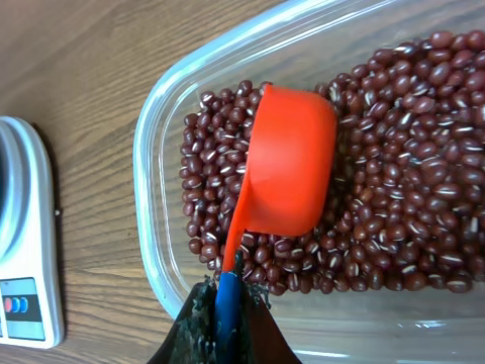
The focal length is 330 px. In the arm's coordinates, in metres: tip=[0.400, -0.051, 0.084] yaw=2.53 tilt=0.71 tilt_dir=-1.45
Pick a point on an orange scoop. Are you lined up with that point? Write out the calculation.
Orange scoop: pixel (281, 201)
Where the gripper would land if it went straight down: (296, 271)
Offset right in the image: about 0.005 m (as if seen from straight overhead; perspective puts the point's pixel left of the landing spot)
Offset up in the image: about 0.029 m
Image right, in the arm's axes = (cos(yaw), sin(yaw)) = (cos(2.53), sin(2.53)) = (-0.819, 0.574)
Image up, in the arm's axes = (-sin(yaw), cos(yaw)) = (-0.574, -0.819)
Move = offset right * image right + offset up * image up = 0.005 * (-0.819, 0.574) + 0.029 * (-0.574, -0.819) = (-0.021, -0.021) m
Goal = tip + move = (0.400, -0.051) + (-0.021, -0.021) = (0.379, -0.072) m
Distance to move = sqrt((-0.021)^2 + (-0.021)^2) = 0.030 m
Lined up (within 0.02 m)? 0.030 >= 0.02, so no
